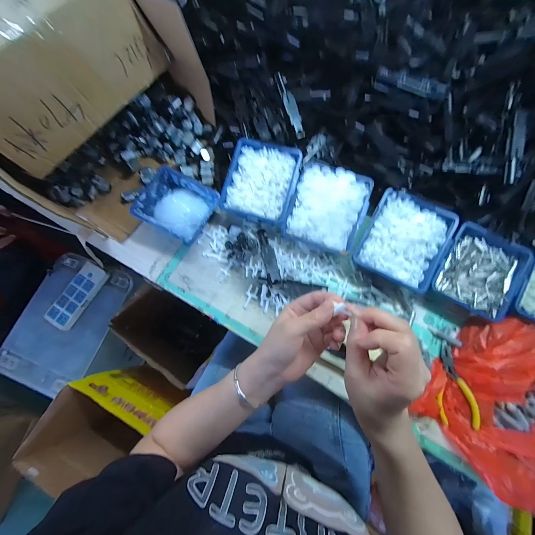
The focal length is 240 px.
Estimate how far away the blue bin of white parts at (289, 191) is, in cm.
43.7
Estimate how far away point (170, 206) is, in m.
0.414
